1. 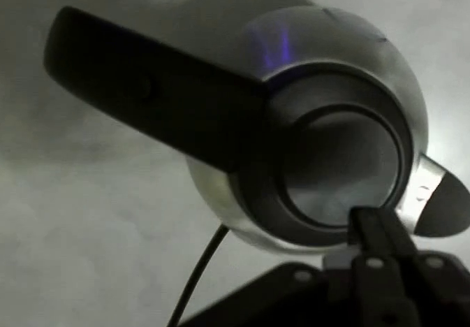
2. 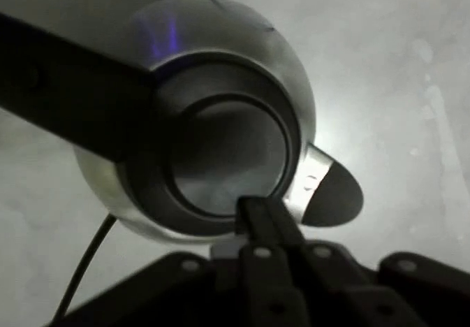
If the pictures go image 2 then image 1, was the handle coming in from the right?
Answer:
No.
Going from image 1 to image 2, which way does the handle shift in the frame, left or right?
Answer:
Left.
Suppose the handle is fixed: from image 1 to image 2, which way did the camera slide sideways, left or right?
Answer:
Right.
